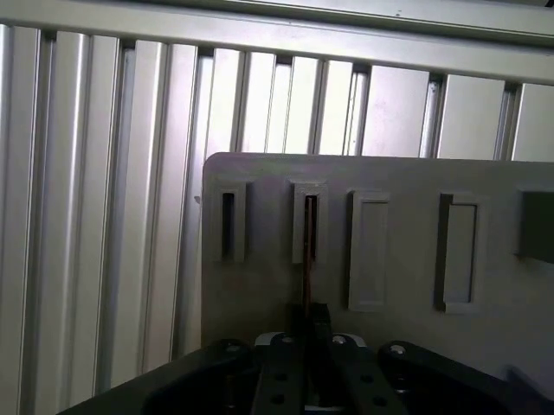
(1) please estimate depth for point (516, 86)
Tell me briefly.
Solution: 18 centimeters.
(2) What is the distance between the camera and point (400, 68)? Tell me briefly.
Solution: About 17 centimeters.
(3) what is distance of the ram stick at (309, 251) to the camera
Tell me briefly.
Solution: 16 centimeters from the camera.
(4) Range to point (155, 316)? Tell me briefly.
Solution: Around 18 centimeters.
